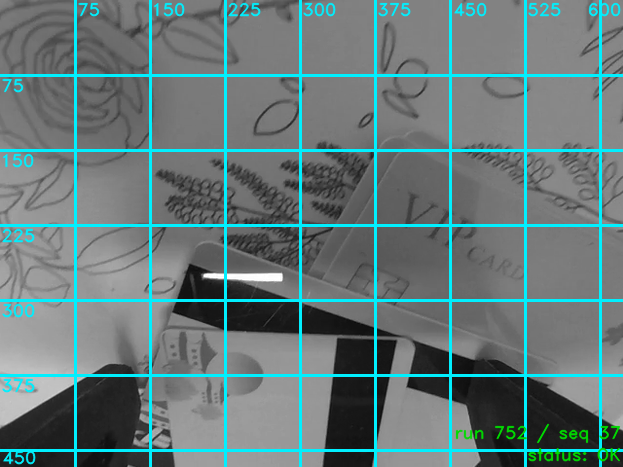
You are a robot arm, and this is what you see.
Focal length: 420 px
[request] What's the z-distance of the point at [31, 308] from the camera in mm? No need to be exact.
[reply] 87
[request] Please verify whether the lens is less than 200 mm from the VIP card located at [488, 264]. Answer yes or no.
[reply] yes
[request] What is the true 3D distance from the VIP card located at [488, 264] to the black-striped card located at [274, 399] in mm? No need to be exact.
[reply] 57
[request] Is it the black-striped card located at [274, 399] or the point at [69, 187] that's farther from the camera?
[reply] black-striped card located at [274, 399]
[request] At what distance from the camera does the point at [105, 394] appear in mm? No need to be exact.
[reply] 82
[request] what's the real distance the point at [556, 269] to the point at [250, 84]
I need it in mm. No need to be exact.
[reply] 70
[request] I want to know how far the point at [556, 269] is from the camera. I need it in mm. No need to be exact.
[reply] 86
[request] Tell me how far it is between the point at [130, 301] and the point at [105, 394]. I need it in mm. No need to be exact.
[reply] 19
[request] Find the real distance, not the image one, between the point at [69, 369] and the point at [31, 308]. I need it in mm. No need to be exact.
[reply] 18
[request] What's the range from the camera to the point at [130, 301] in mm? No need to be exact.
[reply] 87
